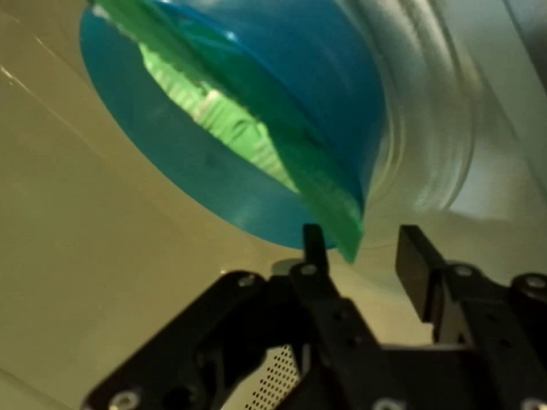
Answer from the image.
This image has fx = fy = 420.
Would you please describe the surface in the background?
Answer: It is a smooth, slightly shiny surface in a beige or tan colour.
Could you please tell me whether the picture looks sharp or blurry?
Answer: It looks rather soft and blurry, especially around the objects beyond the gripper.
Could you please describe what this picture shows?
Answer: A black robotic gripper is near a blue rounded object with a green, packet-like item across it, beside a clear or silvery round object on a beige surface.
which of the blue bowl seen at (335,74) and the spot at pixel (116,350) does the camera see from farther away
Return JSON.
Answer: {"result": "spot at pixel (116,350)"}
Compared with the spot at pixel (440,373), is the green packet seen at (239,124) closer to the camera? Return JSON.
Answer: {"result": false}
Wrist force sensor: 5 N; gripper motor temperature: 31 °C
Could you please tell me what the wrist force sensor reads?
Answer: It reads 5 N.
